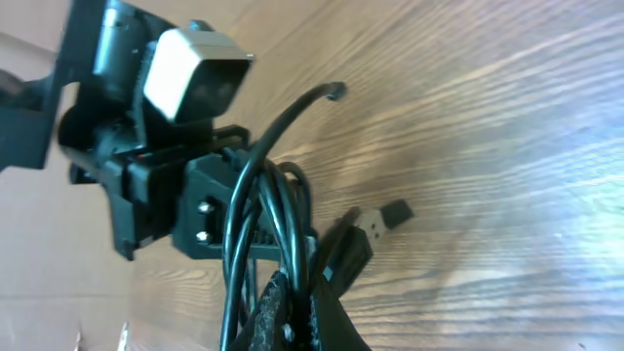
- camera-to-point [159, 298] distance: 71 cm
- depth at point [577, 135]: 21 cm
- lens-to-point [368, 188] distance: 33 cm
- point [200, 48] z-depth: 15 cm
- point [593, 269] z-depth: 19 cm
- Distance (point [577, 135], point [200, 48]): 24 cm
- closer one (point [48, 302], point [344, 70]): Point [344, 70]
